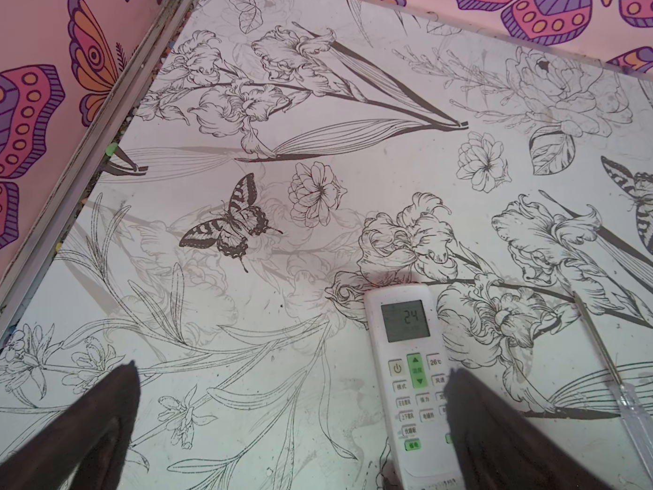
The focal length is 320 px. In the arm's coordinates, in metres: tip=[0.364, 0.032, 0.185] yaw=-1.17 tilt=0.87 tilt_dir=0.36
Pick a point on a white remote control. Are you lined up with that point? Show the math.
White remote control: at (403, 322)
Spot straight below the gripper: (277, 364)
Offset right in the image ≈ 0.100 m
Offset up in the image ≈ 0.027 m
Image right, in the arm's axes = (cos(yaw), sin(yaw)) = (cos(-1.17), sin(-1.17)) = (0.390, -0.921)
Image up, in the arm's axes = (-sin(yaw), cos(yaw)) = (0.921, 0.390)
Move = offset right × image right + offset up × image up = 0.100 × (0.390, -0.921) + 0.027 × (0.921, 0.390) = (0.064, -0.082) m
Target = tip + move = (0.364, 0.032) + (0.064, -0.082) = (0.428, -0.050) m
Distance to move = √(0.064² + (-0.082)²) = 0.104 m
Lined up (within 0.02 m)? 0.104 ≥ 0.02, so no
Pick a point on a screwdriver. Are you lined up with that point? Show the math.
Screwdriver: at (640, 426)
Spot straight below the gripper: (277, 364)
Offset right in the image ≈ 0.287 m
Offset up in the image ≈ -0.045 m
Image right, in the arm's axes = (cos(yaw), sin(yaw)) = (cos(-1.17), sin(-1.17)) = (0.390, -0.921)
Image up, in the arm's axes = (-sin(yaw), cos(yaw)) = (0.921, 0.390)
Move = offset right × image right + offset up × image up = 0.287 × (0.390, -0.921) + (-0.045) × (0.921, 0.390) = (0.070, -0.282) m
Target = tip + move = (0.364, 0.032) + (0.070, -0.282) = (0.434, -0.250) m
Distance to move = √(0.070² + (-0.282)²) = 0.291 m
Lined up (within 0.02 m)? 0.291 ≥ 0.02, so no
